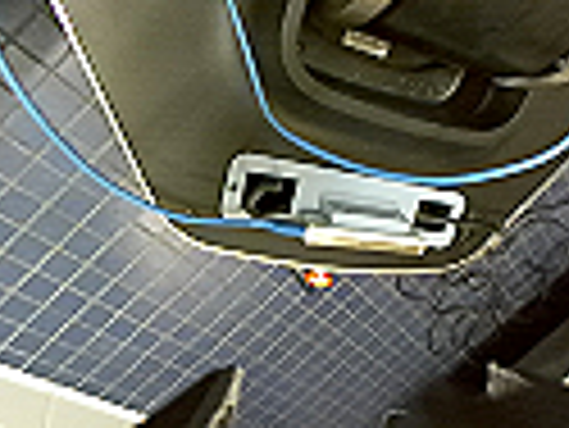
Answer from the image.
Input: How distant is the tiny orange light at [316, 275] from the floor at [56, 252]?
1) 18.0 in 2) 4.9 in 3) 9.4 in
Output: 1) 18.0 in
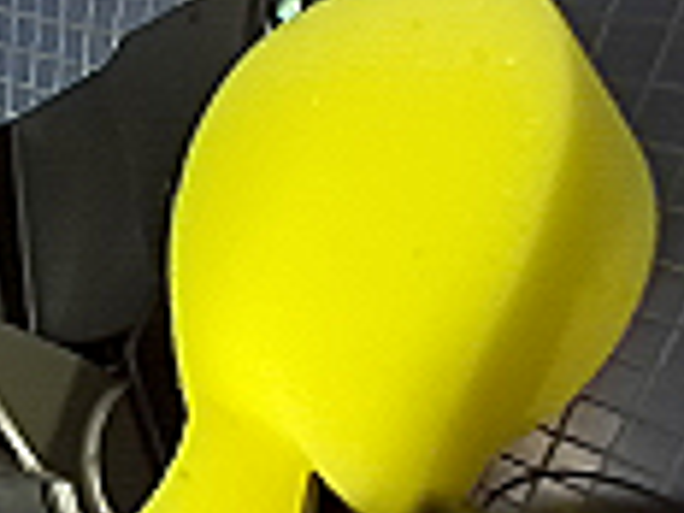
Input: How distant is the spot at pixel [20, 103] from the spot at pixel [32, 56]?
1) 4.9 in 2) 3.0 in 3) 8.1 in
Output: 2) 3.0 in
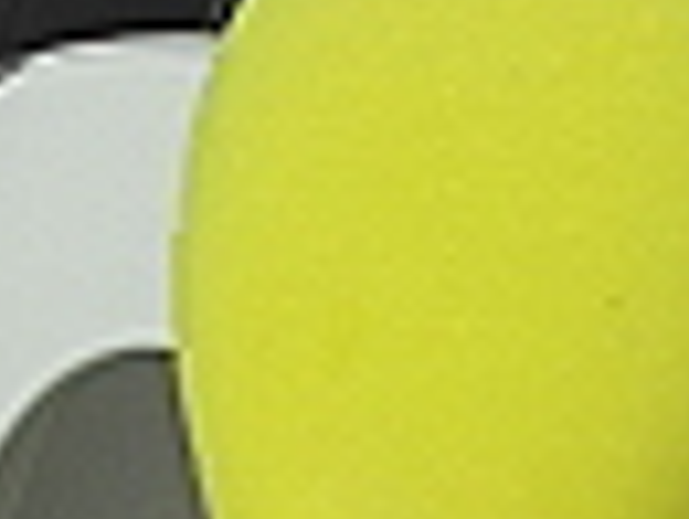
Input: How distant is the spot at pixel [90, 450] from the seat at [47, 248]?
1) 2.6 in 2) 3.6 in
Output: 2) 3.6 in
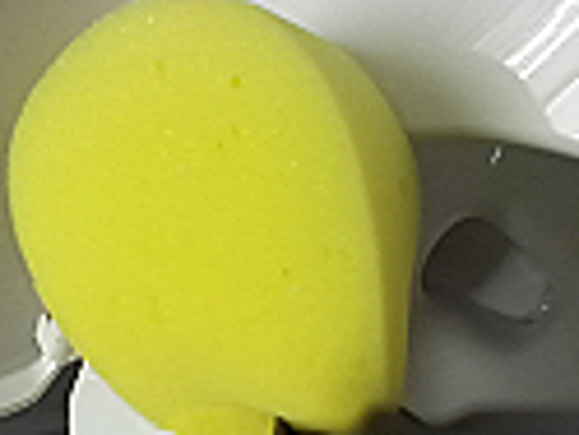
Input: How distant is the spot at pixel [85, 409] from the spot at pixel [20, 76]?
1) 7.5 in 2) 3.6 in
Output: 1) 7.5 in
